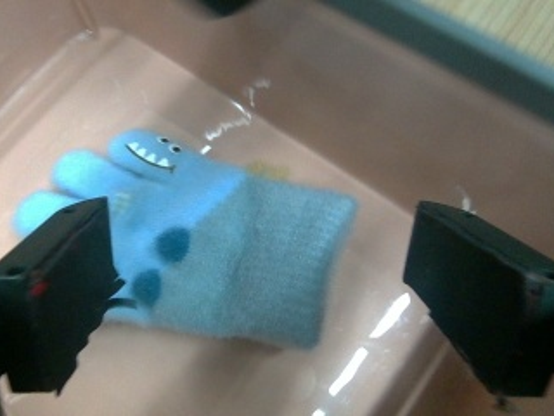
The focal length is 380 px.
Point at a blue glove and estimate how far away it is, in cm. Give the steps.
Position in the image: (229, 238)
Edge pixels: (153, 325), (201, 156)
Size in the image = √((201 − 153)² + (325 − 156)²) = 176 px
Physical size ≈ 7.0 cm
Distance = focal length × physical size / size in the image = 380 × 7.0 / 176 = 15.1 cm
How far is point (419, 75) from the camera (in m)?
0.110
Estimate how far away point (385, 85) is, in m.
0.122
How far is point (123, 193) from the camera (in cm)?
15.5
